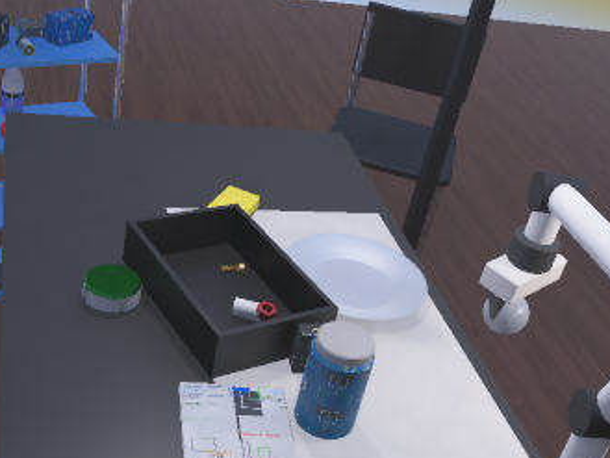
The jar located at (334, 381) and the spot at (151, 201): which of them is farther from the lens?
The spot at (151, 201).
The ball located at (508, 318) and the book located at (238, 449): which of them is farther from the lens?
The ball.
The spot at (34, 50) and the plate located at (360, 275): which of them is farther from the lens?
The spot at (34, 50).
The spot at (594, 227) and the spot at (338, 303): which of them is farther from the lens?
The spot at (338, 303).
